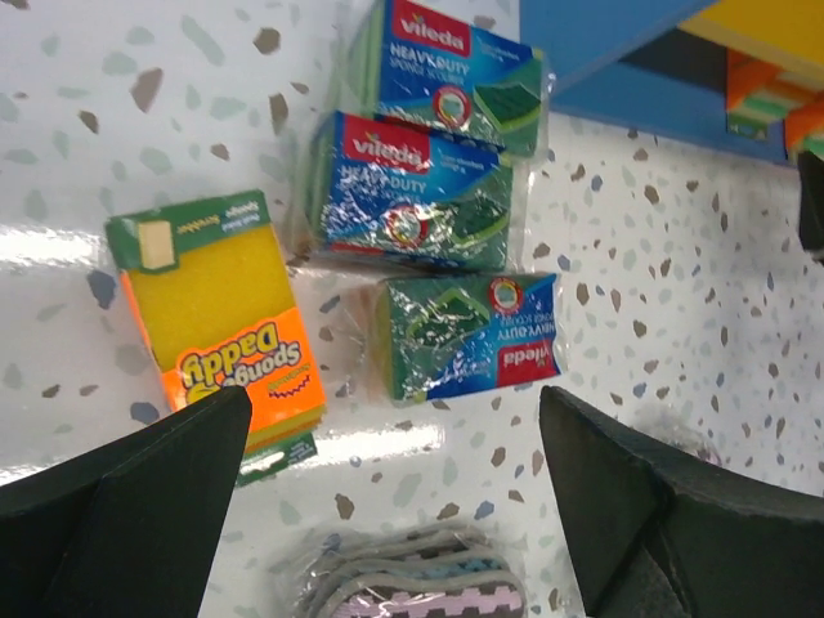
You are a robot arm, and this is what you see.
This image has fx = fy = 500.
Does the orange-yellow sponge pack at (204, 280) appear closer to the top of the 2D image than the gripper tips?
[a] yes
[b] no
[a] yes
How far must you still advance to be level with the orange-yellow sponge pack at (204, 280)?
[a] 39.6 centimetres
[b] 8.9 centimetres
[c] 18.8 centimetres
[b] 8.9 centimetres
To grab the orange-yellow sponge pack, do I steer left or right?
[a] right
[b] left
[b] left
